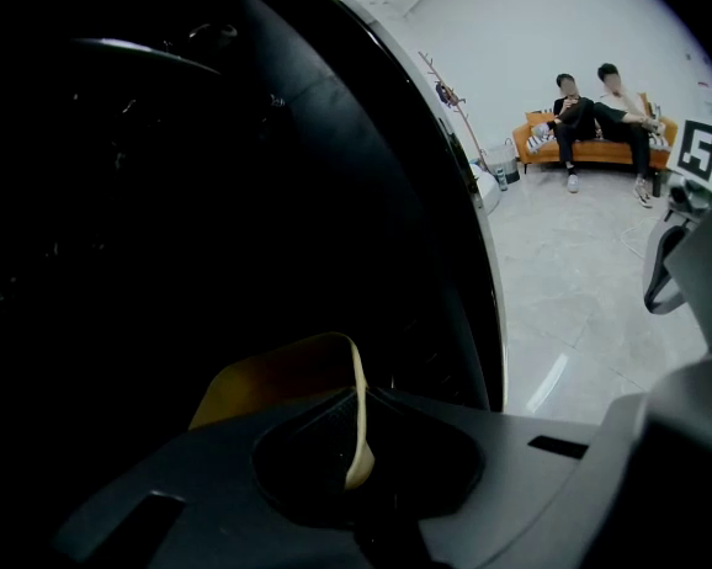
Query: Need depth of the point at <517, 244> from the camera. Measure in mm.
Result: 972 mm
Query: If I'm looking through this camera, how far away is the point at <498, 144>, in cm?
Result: 145.8 cm
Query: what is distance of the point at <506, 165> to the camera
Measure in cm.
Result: 142.0 cm
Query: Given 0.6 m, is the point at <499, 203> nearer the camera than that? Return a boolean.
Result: false
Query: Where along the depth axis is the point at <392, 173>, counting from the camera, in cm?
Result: 11.5 cm
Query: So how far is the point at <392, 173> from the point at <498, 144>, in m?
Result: 2.504 m
